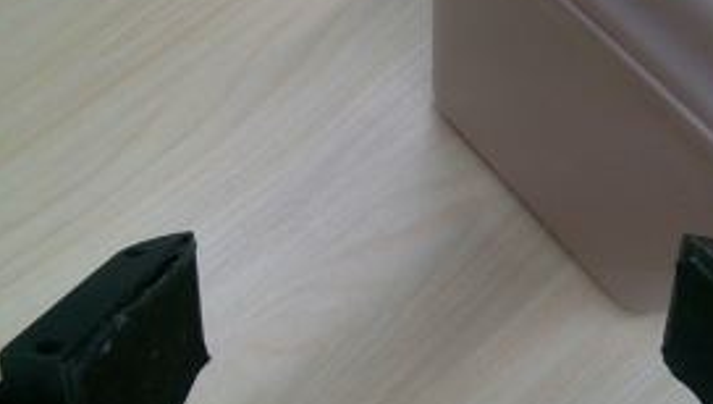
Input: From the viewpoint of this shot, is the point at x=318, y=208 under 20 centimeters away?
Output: no
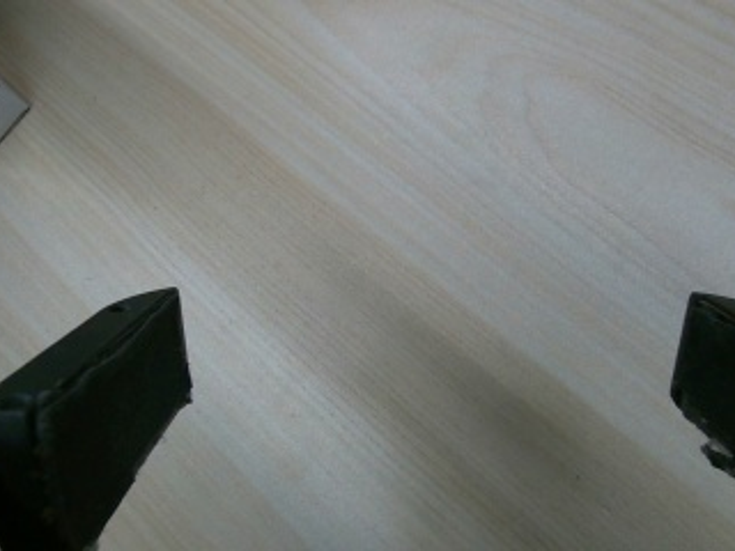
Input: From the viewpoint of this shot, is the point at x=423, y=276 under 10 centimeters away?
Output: no
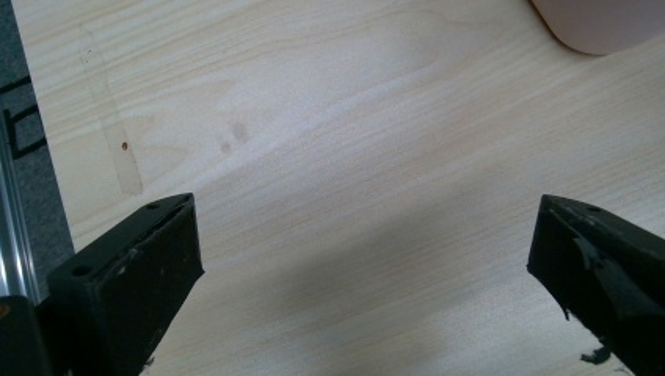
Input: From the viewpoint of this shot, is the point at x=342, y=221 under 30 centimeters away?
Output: yes
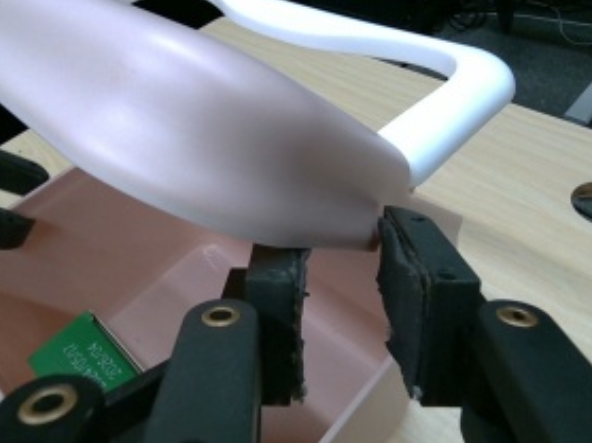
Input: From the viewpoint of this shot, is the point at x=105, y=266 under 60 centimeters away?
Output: yes
